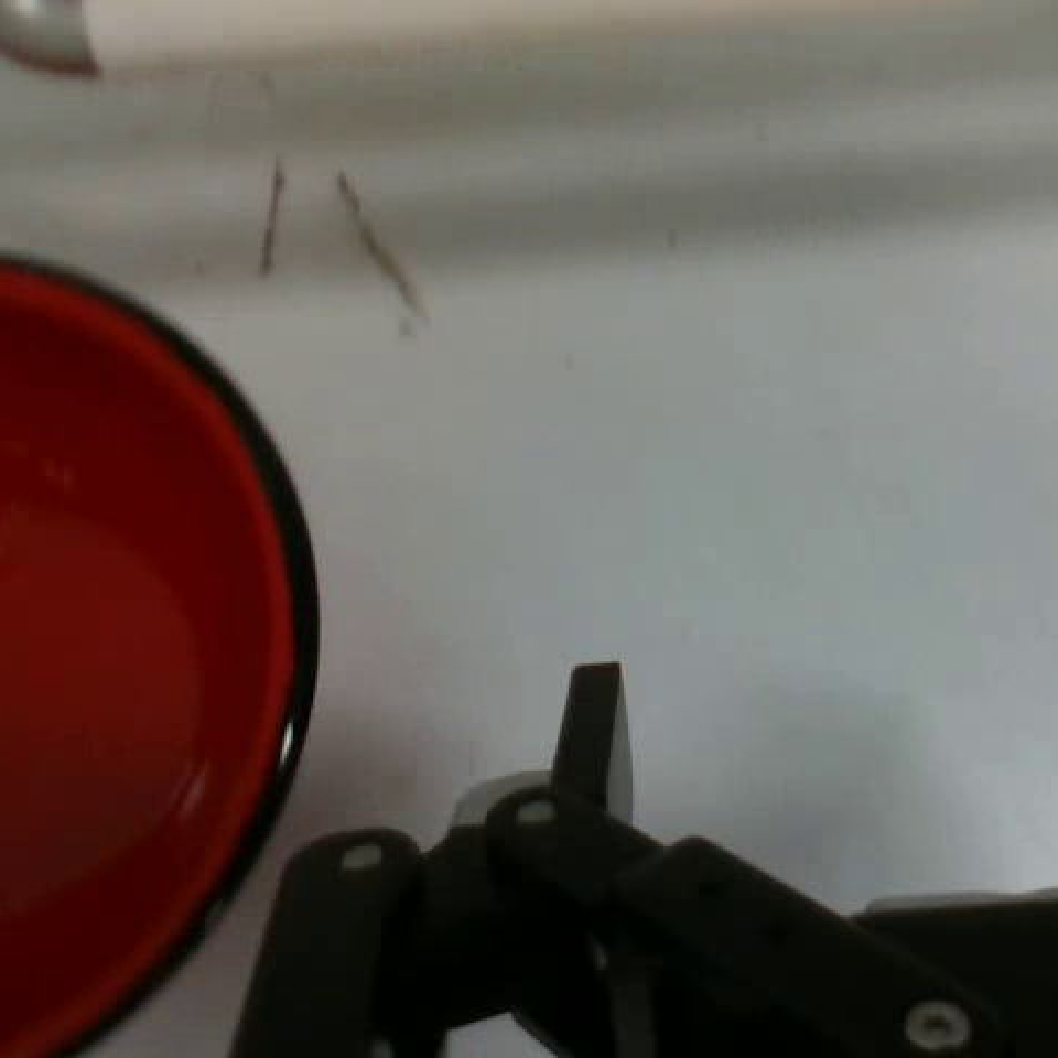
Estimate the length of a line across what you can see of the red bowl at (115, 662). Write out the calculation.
Actual size: about 11.1 cm
Opposite edges: (155, 318), (155, 986)
Size in the image = 986 - 318 = 668 px
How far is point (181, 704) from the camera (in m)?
0.26
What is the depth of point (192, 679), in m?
0.26
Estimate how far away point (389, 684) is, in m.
0.27
